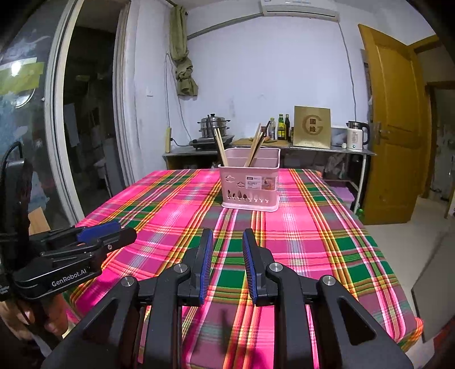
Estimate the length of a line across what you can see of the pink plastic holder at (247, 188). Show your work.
Physical span ≈ 14.0 cm
Opposite edges: (220, 178), (278, 179)
Span in the image = √((278 - 220)² + (179 - 178)²) = 58 px
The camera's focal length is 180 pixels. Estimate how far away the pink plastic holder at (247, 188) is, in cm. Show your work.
Depth = focal length · physical span / span in the image = 180 · 14.0 / 58 = 43.4 cm
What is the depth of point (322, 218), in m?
0.352
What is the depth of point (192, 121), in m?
1.806
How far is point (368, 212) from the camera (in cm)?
122.0
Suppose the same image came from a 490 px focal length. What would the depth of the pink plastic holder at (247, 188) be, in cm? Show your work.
Depth = focal length · physical span / span in the image = 490 · 14.0 / 58 = 118.3 cm
